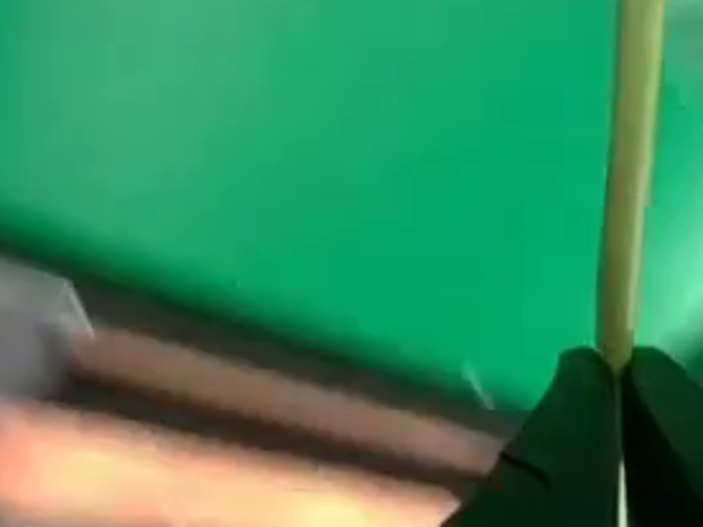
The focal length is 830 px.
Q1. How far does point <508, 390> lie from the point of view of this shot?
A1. ~39.1 centimetres

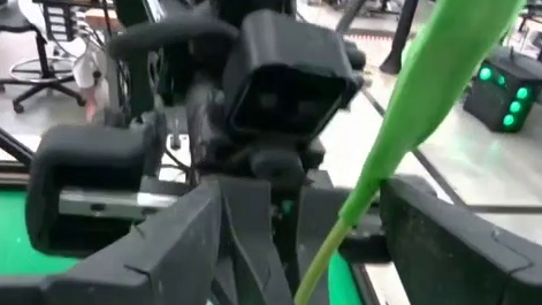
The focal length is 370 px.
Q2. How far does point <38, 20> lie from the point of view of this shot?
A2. ~212.9 centimetres

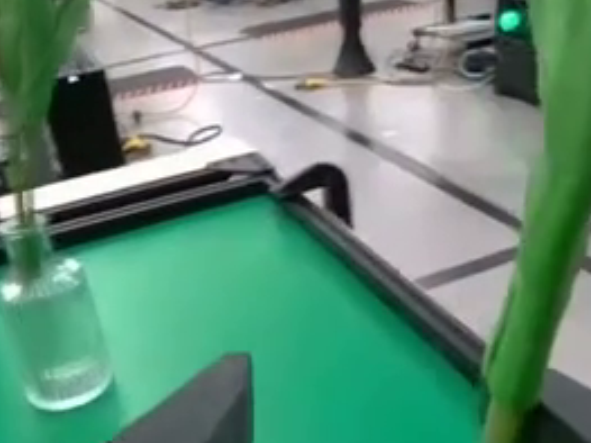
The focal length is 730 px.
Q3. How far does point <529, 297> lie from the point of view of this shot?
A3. ~8.3 centimetres

